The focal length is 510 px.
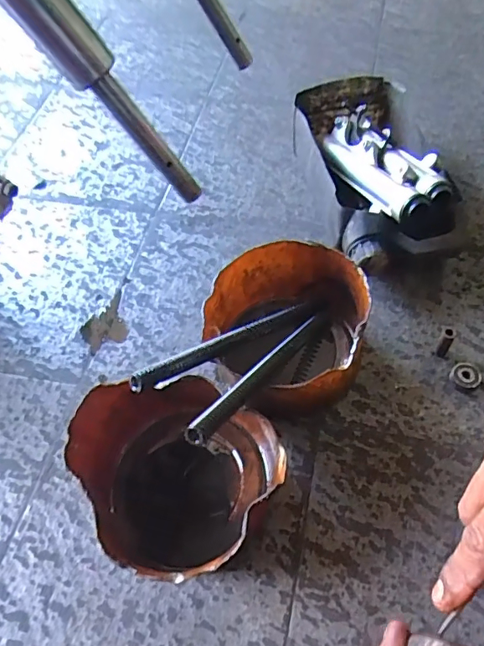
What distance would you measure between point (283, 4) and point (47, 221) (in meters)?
0.721

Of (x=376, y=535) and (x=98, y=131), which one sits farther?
(x=98, y=131)

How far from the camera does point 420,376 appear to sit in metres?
0.602

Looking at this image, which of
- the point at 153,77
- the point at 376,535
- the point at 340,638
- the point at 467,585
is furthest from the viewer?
the point at 153,77

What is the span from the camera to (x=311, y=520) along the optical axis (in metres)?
0.523

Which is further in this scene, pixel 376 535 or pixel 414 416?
pixel 414 416

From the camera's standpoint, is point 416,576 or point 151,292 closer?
point 416,576

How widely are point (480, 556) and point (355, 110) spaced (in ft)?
2.296

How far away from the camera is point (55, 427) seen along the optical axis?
2.005 ft

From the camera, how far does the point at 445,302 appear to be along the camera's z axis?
658mm

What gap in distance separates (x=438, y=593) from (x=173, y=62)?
3.418ft

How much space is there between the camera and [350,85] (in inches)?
30.57

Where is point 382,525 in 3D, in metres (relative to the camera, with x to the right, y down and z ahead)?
(0.146, 0.212, 0.513)

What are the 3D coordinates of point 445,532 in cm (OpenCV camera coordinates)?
(21.0, 21.6, 50.2)

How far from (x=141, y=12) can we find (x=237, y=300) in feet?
2.768

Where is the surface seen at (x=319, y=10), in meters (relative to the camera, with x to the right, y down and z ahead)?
(0.170, -0.678, 1.105)

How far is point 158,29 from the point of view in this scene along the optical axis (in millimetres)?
1101

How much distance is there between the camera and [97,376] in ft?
2.111

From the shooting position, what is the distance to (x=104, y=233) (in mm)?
780

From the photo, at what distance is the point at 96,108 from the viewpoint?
3.146 feet

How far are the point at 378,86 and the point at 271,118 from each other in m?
0.203

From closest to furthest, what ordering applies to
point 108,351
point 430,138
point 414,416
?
1. point 414,416
2. point 108,351
3. point 430,138

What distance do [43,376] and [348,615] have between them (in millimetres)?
444
